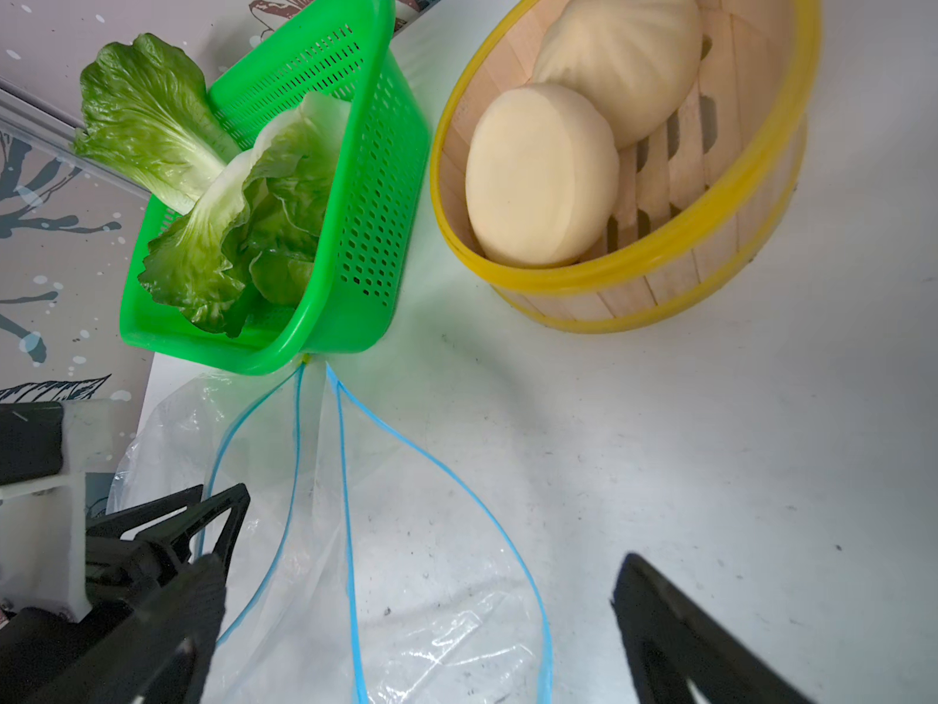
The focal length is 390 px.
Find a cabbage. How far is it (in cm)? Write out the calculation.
Pixel: (153, 133)
Edge pixels: (124, 175), (190, 59)
Size in pixels = sqrt((190 - 124)^2 + (175 - 59)^2) = 133 px
True size ≈ 13.2 cm
Distance = focal length * true size / size in pixels = 390 * 13.2 / 133 = 38.7 cm
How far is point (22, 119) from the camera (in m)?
0.57
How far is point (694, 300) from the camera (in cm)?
18.5
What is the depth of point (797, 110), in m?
0.13
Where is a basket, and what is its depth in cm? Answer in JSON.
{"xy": [329, 54], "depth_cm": 33.7}
